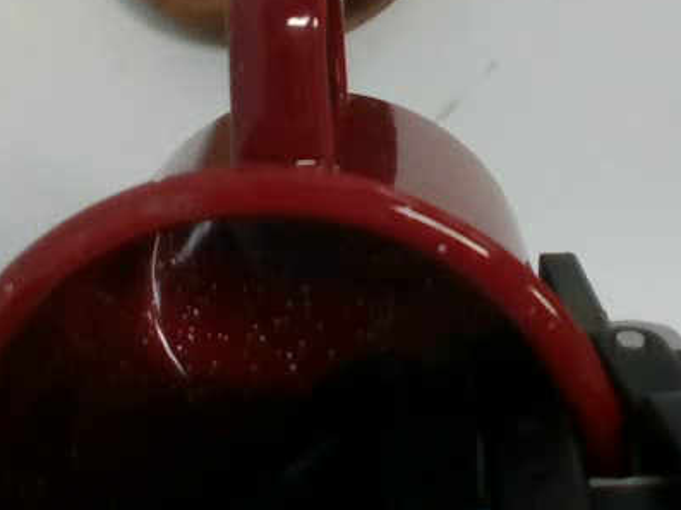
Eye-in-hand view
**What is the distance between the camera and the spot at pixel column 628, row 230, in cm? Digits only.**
38.9

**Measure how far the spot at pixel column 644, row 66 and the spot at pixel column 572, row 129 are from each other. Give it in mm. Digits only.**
39

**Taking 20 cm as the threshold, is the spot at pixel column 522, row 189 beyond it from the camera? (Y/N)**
Y.

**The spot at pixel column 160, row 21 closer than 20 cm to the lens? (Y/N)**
N.

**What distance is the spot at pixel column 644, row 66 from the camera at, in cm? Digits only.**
40.2

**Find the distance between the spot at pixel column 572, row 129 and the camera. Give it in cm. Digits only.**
39.8

